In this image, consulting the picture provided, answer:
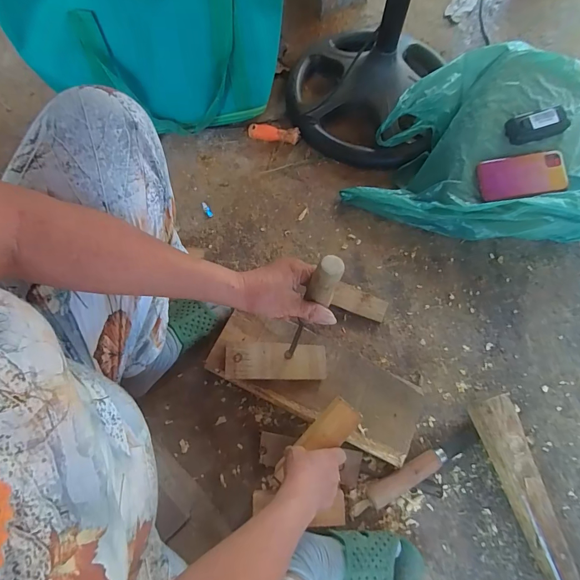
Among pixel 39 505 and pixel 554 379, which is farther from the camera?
pixel 554 379

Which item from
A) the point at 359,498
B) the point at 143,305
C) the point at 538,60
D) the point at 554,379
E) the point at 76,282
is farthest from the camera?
the point at 538,60

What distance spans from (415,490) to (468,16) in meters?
1.181

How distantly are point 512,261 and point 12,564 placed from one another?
830mm

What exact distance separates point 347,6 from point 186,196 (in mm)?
693

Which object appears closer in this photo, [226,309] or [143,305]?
[143,305]

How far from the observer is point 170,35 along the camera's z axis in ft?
2.251

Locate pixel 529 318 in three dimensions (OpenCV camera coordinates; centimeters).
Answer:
(44.5, 5.4, 70.1)

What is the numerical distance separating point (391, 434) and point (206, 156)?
0.657 metres

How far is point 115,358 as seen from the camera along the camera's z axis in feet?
1.294

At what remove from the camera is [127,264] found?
0.319 m

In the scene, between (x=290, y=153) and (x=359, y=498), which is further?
(x=290, y=153)

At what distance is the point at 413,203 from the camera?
2.391 ft

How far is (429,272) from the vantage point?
28.51 inches

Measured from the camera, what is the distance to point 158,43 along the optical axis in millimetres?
690

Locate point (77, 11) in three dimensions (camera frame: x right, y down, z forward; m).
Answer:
(-0.359, -0.469, 0.615)

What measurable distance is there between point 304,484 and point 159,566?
16.7 centimetres

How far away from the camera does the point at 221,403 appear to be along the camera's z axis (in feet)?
2.015

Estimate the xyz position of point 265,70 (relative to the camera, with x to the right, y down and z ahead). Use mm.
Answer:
(-53, -458, 775)

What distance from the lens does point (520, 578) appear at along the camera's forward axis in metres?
0.553

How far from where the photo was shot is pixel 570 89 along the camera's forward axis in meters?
0.741

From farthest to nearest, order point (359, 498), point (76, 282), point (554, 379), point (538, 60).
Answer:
1. point (538, 60)
2. point (554, 379)
3. point (359, 498)
4. point (76, 282)

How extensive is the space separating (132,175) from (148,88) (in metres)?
0.477
